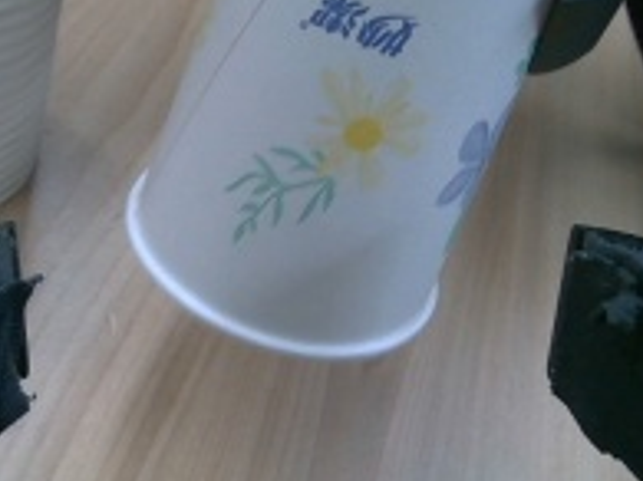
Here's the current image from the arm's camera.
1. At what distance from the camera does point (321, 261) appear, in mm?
130
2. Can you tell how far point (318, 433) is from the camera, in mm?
213
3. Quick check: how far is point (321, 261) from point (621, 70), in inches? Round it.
14
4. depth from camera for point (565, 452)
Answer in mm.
247
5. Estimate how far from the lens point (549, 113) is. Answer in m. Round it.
0.37
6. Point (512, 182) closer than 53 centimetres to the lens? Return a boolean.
True
